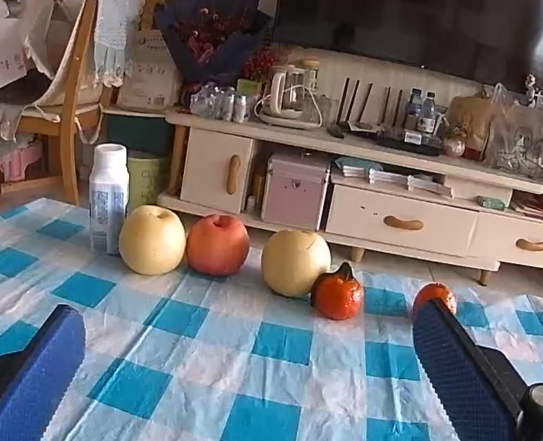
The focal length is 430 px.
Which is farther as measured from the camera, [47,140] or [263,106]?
[47,140]

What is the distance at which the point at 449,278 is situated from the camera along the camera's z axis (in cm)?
154.8

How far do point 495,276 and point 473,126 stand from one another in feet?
2.007

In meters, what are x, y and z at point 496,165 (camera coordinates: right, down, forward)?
(0.858, -0.194, 1.466)

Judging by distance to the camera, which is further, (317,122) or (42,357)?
(317,122)

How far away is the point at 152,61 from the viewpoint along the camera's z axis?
1624 mm

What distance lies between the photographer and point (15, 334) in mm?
342

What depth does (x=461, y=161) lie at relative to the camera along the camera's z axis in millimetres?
1509

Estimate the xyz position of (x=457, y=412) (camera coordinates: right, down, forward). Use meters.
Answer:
(0.045, 0.046, 0.089)

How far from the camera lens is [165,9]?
1.503m

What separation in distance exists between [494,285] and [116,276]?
1.500m

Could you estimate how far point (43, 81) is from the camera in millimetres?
1399

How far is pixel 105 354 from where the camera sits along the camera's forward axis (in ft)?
1.159

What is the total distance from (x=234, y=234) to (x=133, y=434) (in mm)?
272

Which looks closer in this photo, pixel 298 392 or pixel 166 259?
pixel 298 392

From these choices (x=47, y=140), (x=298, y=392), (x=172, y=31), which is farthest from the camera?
(x=47, y=140)

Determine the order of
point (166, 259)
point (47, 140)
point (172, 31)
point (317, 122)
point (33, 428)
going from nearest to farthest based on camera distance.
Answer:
point (33, 428) → point (166, 259) → point (172, 31) → point (317, 122) → point (47, 140)

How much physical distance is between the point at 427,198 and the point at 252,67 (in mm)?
835

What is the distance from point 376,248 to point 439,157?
1.332 feet

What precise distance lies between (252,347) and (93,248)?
0.816ft

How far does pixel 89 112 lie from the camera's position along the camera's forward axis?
1.558 metres

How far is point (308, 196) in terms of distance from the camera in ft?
4.884

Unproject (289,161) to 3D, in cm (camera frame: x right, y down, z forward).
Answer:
(6.4, -20.5, 148.1)
